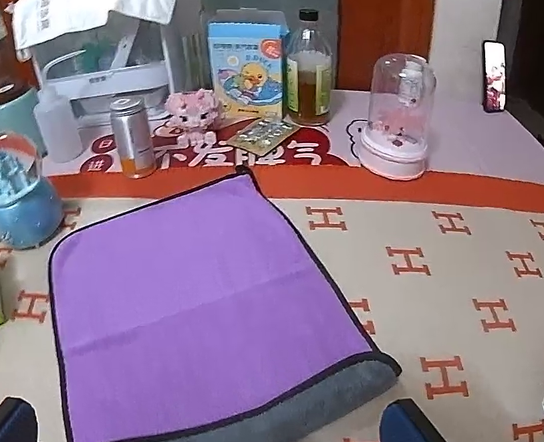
(1) Compared with pixel (418, 314), is pixel (385, 223) farther from the camera?
Solution: yes
(2) Find the distance between pixel (536, 202) and the camera. A rough figure will do.
Solution: 57 centimeters
(3) Between pixel (385, 223) and pixel (536, 202), what's the distance? A rough figure will do.
Solution: 30 centimeters
